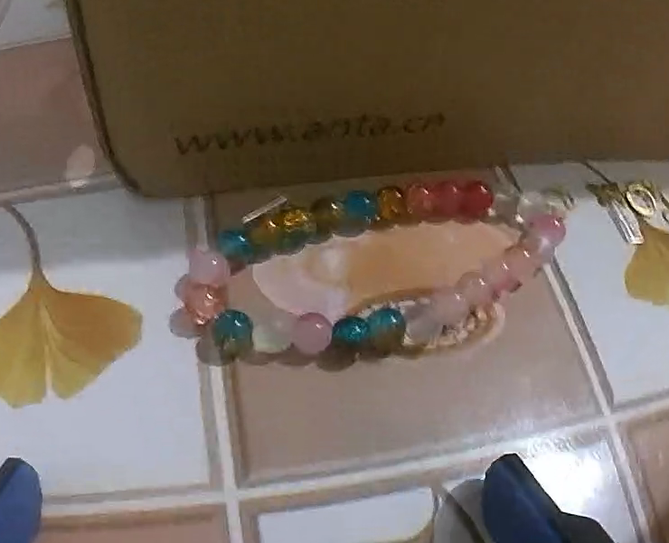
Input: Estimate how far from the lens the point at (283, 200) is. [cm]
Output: approx. 16 cm
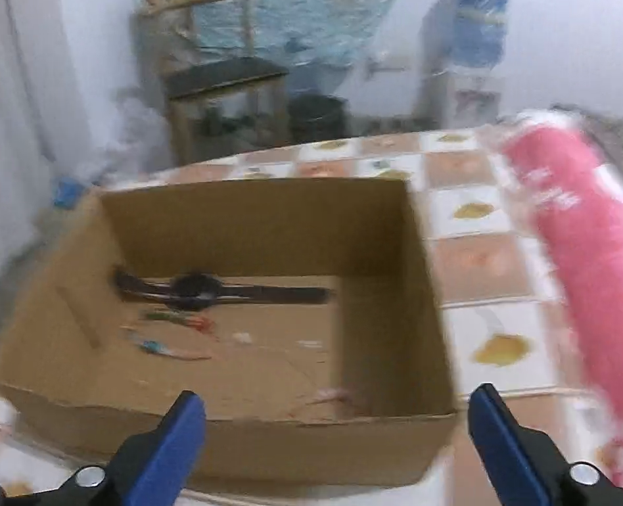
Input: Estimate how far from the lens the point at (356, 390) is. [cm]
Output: approx. 30 cm
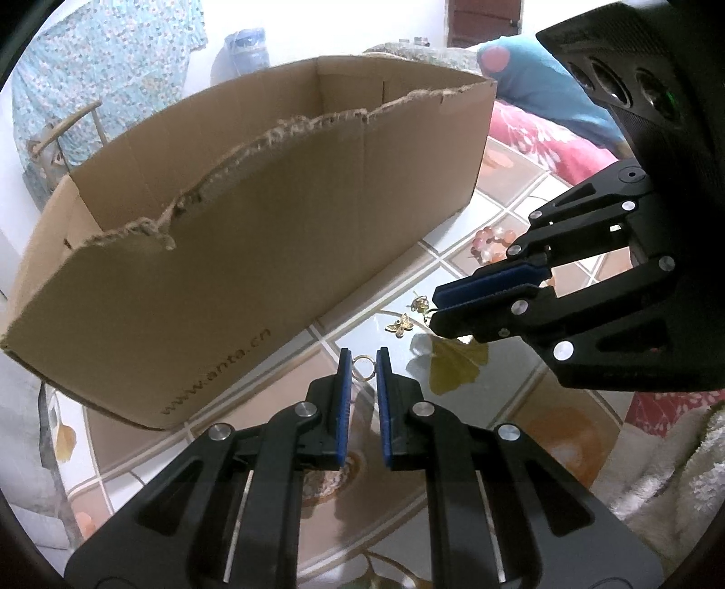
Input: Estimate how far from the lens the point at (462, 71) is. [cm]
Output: approx. 15 cm
